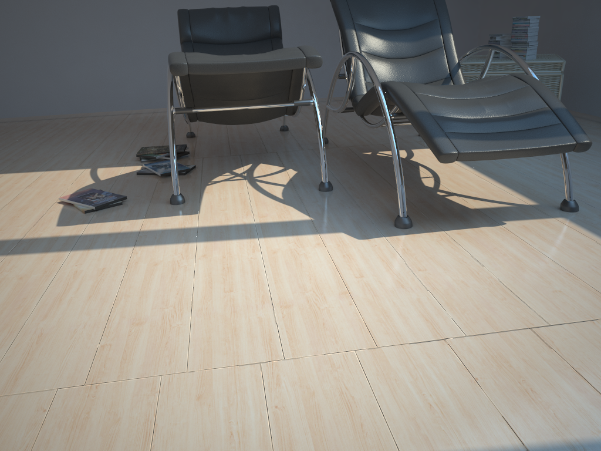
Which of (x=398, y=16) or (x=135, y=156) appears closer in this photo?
(x=398, y=16)

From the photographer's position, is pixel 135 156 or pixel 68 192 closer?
pixel 68 192

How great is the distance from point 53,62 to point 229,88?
3.36 metres

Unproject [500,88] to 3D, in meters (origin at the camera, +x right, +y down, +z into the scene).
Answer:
(0.89, -0.61, 2.33)

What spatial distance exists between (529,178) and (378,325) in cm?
170

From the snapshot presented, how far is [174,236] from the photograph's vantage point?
7.19ft

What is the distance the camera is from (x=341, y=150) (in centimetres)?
355

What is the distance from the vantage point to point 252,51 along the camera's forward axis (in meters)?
3.64

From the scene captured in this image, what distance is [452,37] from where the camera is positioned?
10.3 feet

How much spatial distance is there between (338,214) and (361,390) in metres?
1.23

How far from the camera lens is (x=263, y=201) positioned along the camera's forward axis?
102 inches

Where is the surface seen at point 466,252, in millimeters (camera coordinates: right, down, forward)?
(615, 99, 1925)

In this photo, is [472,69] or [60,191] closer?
[60,191]

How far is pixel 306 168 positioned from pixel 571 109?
2.66 metres

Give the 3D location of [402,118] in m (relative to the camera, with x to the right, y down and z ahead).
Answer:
(0.44, -0.47, 2.27)

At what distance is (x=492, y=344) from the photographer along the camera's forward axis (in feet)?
4.52

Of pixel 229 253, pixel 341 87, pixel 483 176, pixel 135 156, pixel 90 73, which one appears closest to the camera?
pixel 229 253

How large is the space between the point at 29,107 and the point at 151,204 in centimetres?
361

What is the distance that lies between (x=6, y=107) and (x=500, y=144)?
16.8 feet

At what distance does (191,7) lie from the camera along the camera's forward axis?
208 inches

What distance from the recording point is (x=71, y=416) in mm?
1184

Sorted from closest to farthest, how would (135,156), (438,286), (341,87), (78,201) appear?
(438,286) < (78,201) < (135,156) < (341,87)

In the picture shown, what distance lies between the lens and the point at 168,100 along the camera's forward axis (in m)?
2.71
